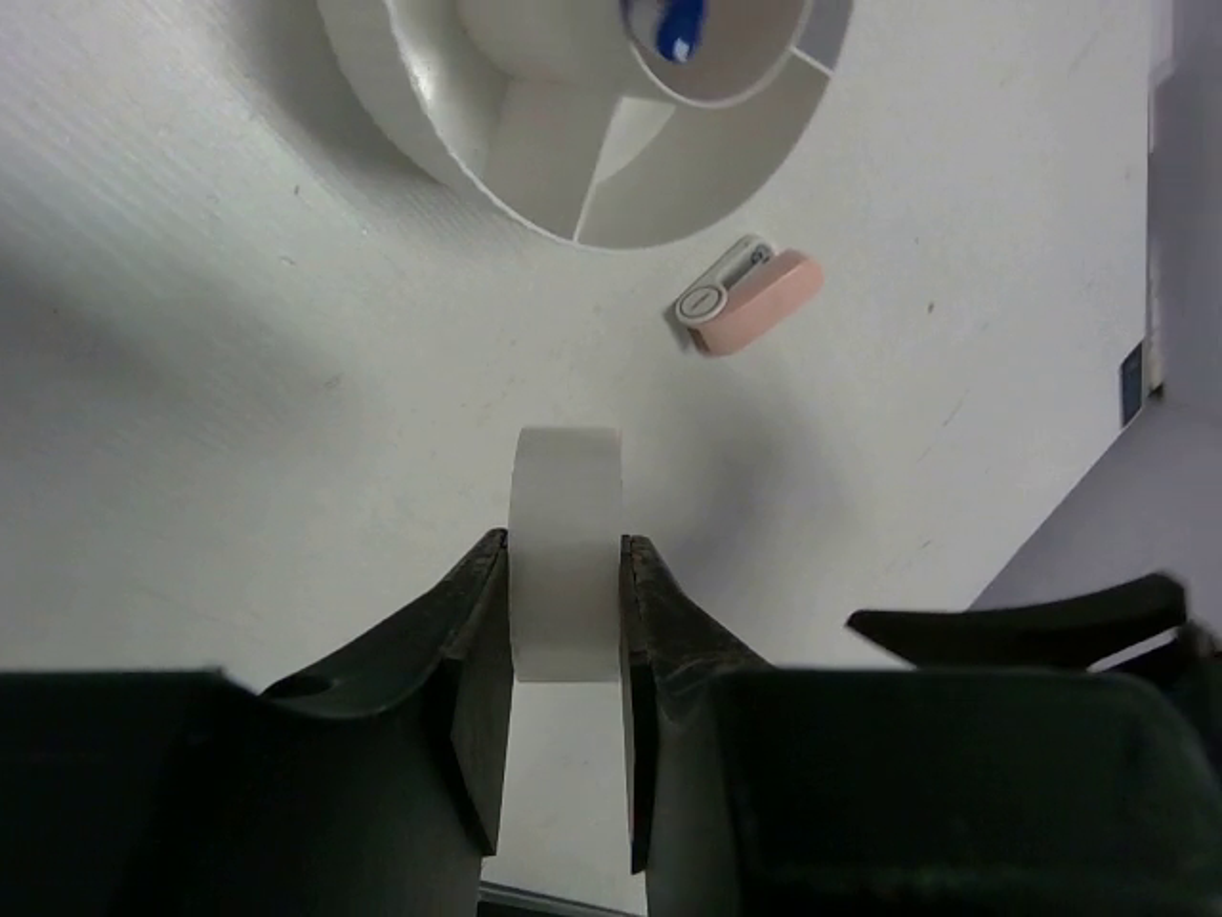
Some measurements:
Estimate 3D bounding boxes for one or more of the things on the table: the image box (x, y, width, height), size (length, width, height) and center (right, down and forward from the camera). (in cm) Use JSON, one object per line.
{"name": "pink and white sharpener", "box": [674, 237, 149, 118], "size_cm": [6.3, 2.4, 3.9], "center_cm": [6.1, -7.8, 36.2]}

